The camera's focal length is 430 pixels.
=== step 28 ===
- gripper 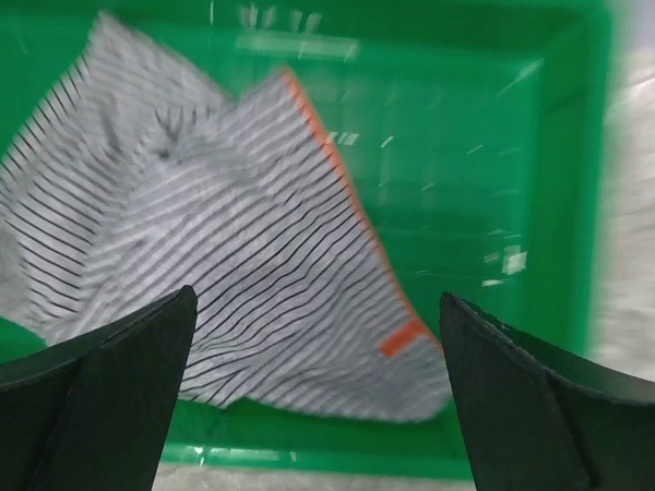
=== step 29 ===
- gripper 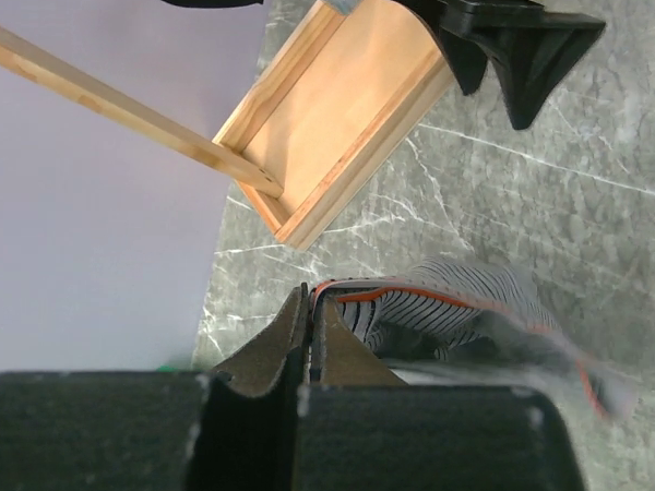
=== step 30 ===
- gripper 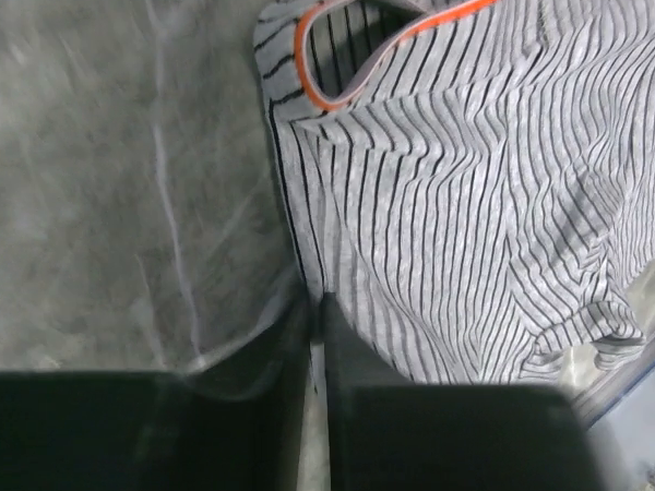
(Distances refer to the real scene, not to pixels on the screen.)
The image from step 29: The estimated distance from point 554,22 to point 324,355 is 239 millimeters.
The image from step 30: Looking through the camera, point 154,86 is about 104 millimeters away.
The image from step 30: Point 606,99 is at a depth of 196 millimeters.
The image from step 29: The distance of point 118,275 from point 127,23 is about 327 millimeters.
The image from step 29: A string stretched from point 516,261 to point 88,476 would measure 440 millimeters.
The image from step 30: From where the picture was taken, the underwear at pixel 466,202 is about 174 millimeters away.
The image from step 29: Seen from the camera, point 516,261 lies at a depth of 419 millimeters.
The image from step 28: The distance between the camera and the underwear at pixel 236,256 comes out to 225 millimeters.
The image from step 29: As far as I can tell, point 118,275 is 567 millimeters from the camera.
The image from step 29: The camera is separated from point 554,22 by 231 millimeters.
